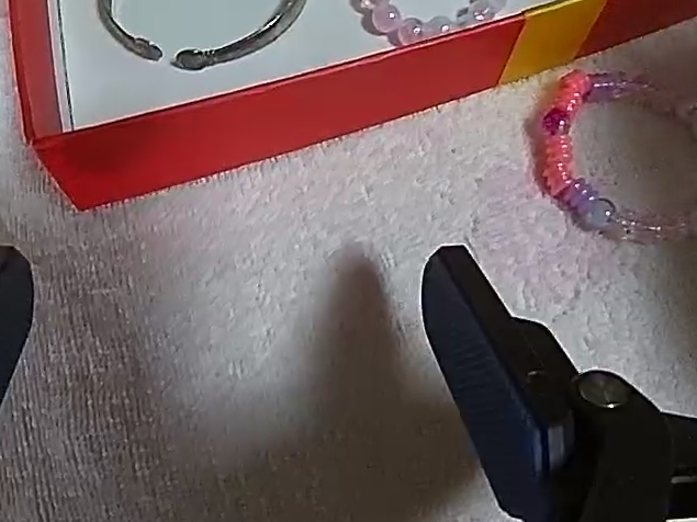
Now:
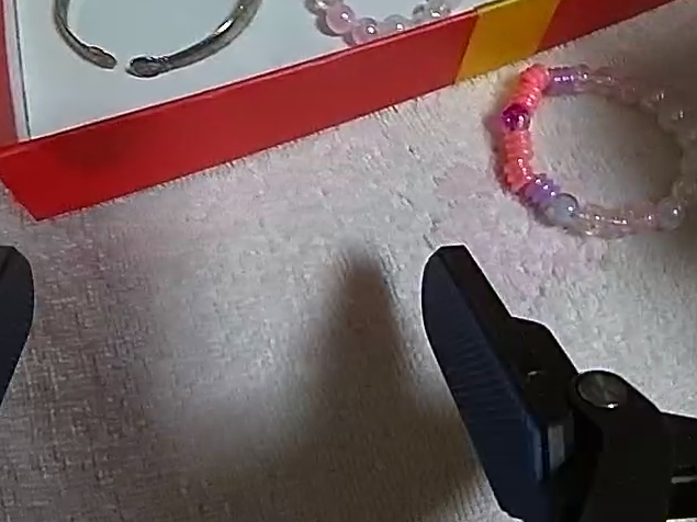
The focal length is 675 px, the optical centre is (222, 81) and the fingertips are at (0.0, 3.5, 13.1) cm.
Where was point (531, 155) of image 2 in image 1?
[570, 159]
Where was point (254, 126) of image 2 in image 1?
[300, 122]
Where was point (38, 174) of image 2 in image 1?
[82, 164]
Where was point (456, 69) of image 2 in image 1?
[499, 72]
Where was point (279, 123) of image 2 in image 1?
[325, 120]
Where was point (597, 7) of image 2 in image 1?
[637, 15]
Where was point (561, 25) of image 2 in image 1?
[602, 32]
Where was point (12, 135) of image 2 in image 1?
[56, 124]
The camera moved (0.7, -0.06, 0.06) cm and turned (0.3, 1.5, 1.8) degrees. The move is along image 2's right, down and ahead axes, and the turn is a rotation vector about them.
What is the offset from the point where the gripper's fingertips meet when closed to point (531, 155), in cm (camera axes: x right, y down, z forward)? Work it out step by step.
Match in image 1: (570, 159)
Lens distortion: too large to triangulate
Depth by eye ≈ 14.9 cm
Right of the camera ≈ 7.4 cm
Down from the camera ≈ 1.8 cm
From the fingertips = (right, down, depth) − fingertips = (7.4, 1.8, 14.9) − (0.0, 3.5, 13.1) = (7.4, -1.7, 1.8) cm
Between the fingers? no
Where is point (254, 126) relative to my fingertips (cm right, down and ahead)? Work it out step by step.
Match in image 1: (300, 122)
Lens distortion: small
With the camera's turn undone = (300, 122) rotated by (-0.3, -1.5, -1.8) degrees = (283, 123)
Disparity in x = 283 − 254 = 29 px
Pixels from centre = 283 − 222 = 61 px
Depth = (focal length × move right − pixels from centre × move ahead) / disparity = (675 × 0.7 − 61 × 0.06) / 29 = (472.5 − 3.66) / 29 = 468.84 / 29 = 16.2 cm
Right of the camera = (x − centre x) × depth / focal length = (254 − 222) × 16.2 / 675 = 0.8 cm
Down from the camera = (y − centre y) × depth / focal length = (126 − 81) × 16.2 / 675 = 1.1 cm
From the fingertips = (right, down, depth) − fingertips = (0.8, 1.1, 16.2) − (0.0, 3.5, 13.1) = (0.8, -2.4, 3.1) cm
Between the fingers? no
